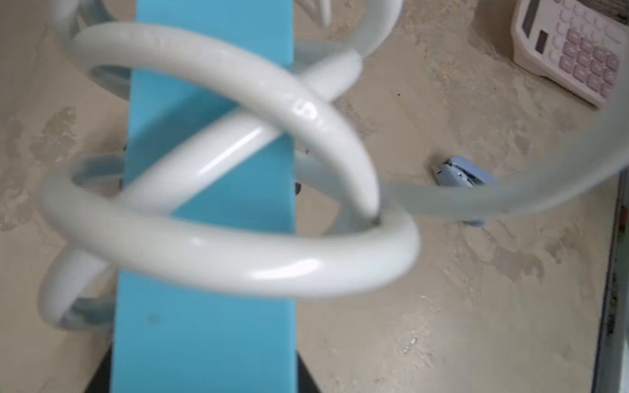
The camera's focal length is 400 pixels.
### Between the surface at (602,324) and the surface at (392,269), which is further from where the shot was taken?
the surface at (602,324)

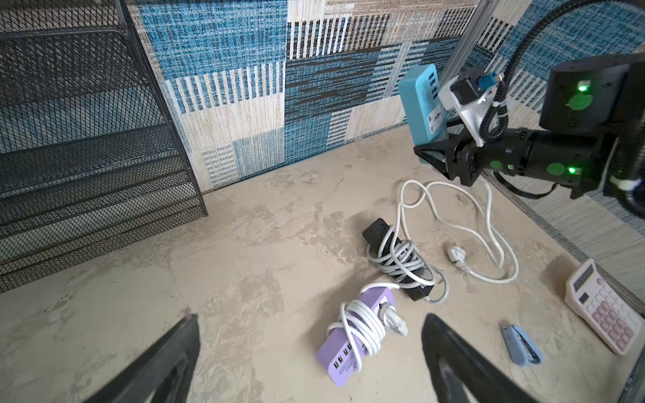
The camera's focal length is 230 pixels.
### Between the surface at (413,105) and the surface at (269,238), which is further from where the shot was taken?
the surface at (269,238)

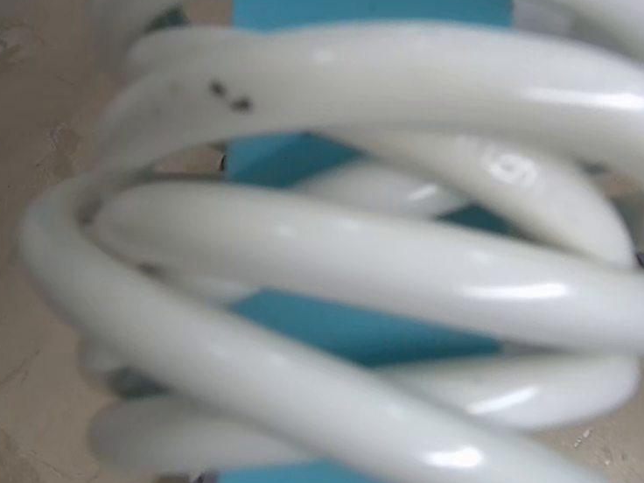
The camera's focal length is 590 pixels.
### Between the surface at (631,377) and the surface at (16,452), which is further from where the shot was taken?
the surface at (16,452)

